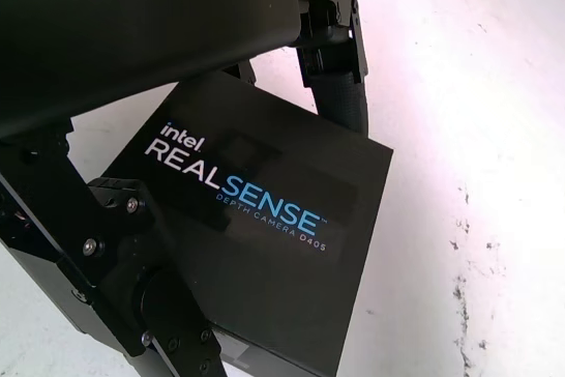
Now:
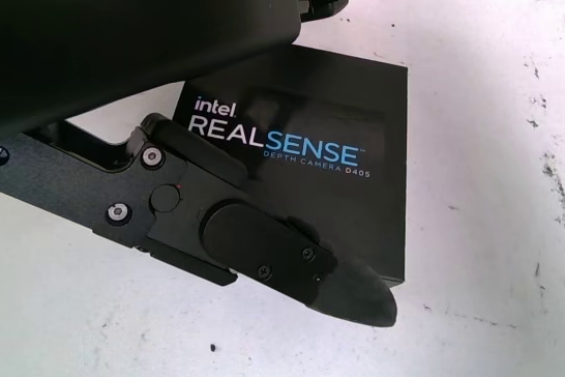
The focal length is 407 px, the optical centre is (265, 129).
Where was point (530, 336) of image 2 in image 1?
out of view
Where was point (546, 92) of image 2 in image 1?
[471, 219]
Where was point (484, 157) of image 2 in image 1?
[407, 269]
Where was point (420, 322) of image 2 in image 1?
out of view
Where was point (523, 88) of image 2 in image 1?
[453, 210]
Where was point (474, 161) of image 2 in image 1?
[398, 270]
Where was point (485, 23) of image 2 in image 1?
[435, 141]
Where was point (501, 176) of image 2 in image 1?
[417, 290]
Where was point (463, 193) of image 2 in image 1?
[381, 299]
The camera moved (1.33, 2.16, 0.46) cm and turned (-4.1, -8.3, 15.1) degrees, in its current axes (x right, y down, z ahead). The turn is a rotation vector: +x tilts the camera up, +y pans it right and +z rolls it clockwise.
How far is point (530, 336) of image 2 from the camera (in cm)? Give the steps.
Same point in image 1: out of view, so can't triangulate
Estimated depth ≈ 19.0 cm
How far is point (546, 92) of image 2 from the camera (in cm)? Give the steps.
Same point in image 1: (471, 219)
Lens distortion: small
Corrected for the turn = (471, 219) rotated by (4.1, 8.3, -15.1) degrees = (563, 127)
Disparity in y = 127 − 92 = 35 px
Pixels from centre = 127 − 129 = -2 px
Depth = (focal length × move down − pixels from centre × move ahead) ÷ disparity = (407 × 2.16 − (-2) × 0.46) ÷ 35 = (879.12 − (-0.92)) ÷ 35 = 880.04 ÷ 35 = 25.1 cm
